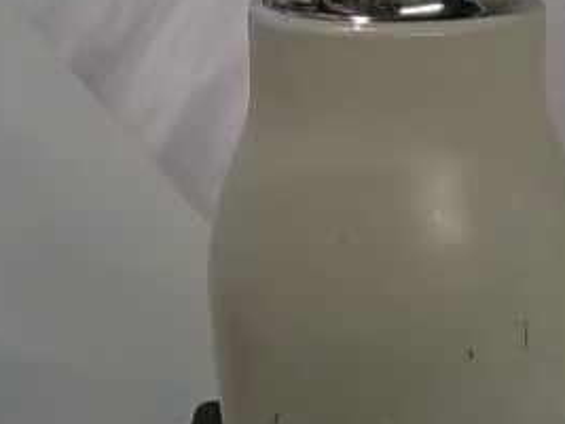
<question>For this photo, is the spot at [147, 98] or the spot at [491, 405] closer to the camera?</question>
<answer>spot at [491, 405]</answer>
<question>Which one is less deep in the scene, the spot at [37, 168] or the spot at [290, 236]?</question>
<answer>spot at [290, 236]</answer>
<question>I'm wondering how far the cream-white thermos at [401, 291] is from the spot at [185, 289]. Give it in inches. Just the number.</question>
<answer>15.5</answer>
<question>How far away does the cream-white thermos at [401, 291] sit from the point where this was shot, in inches? Just the number.</question>
<answer>4.7</answer>
<question>The spot at [108, 94] — depth, in inches? Just the number.</question>
<answer>28.8</answer>
<question>Is the spot at [185, 289] or the spot at [460, 257] the nearer one?</question>
<answer>spot at [460, 257]</answer>
<question>Find the distance between the spot at [460, 257] and the spot at [491, 405]. Give it in inches. Just the number.</question>
<answer>1.0</answer>
